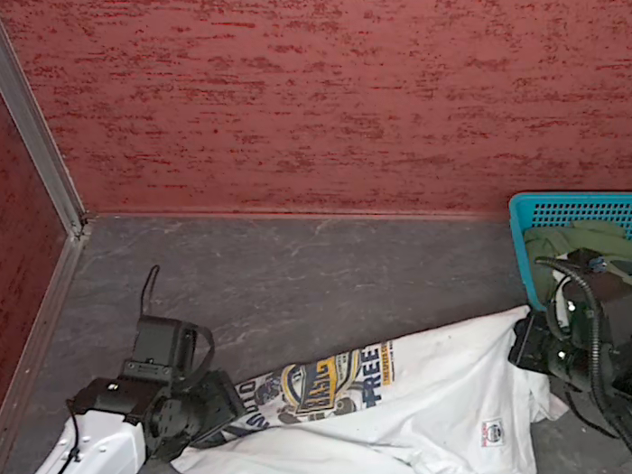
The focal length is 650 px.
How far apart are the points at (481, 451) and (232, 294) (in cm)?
51.1
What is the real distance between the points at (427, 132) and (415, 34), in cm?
18.5
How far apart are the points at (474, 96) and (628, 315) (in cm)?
57.1
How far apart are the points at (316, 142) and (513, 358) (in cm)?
57.3
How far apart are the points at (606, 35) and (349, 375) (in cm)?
63.4
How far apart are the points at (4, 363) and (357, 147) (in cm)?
67.9
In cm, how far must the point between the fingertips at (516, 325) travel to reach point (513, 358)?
10.9
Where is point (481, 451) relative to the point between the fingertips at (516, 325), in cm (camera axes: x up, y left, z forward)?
-16.4, 4.2, 1.4
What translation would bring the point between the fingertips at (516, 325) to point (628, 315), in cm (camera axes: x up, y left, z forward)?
2.5, -4.8, -22.7
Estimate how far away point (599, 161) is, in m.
1.172
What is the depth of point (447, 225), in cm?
124.1
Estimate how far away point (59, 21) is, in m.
0.970
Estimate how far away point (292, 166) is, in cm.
118.0
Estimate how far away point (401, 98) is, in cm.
106.0
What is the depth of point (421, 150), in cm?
114.8
